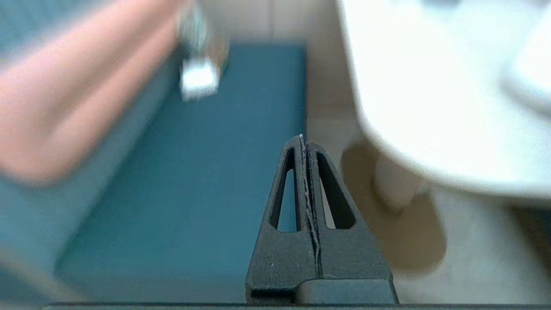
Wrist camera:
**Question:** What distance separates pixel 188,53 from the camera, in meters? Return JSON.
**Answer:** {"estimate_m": 1.137}

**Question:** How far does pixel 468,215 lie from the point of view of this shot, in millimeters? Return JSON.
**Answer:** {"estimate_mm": 1124}

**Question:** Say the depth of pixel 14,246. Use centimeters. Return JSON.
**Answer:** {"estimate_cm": 51.0}

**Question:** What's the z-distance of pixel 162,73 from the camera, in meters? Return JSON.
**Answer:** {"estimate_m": 0.994}

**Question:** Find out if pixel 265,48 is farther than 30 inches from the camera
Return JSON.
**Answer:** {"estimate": true}

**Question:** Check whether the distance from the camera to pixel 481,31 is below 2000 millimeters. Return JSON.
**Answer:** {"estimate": true}

